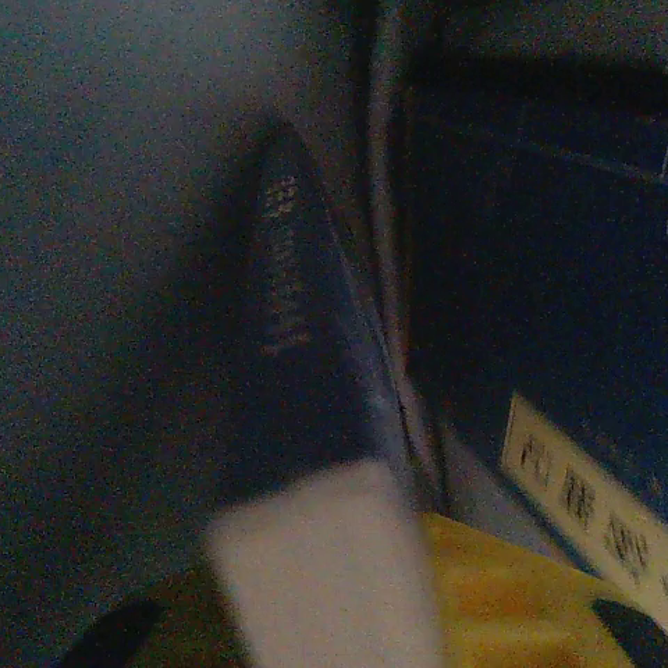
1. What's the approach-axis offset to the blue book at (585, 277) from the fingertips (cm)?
5
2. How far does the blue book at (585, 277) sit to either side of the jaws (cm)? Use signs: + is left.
-5
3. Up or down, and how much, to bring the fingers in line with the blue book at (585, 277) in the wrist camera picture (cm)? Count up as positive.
3
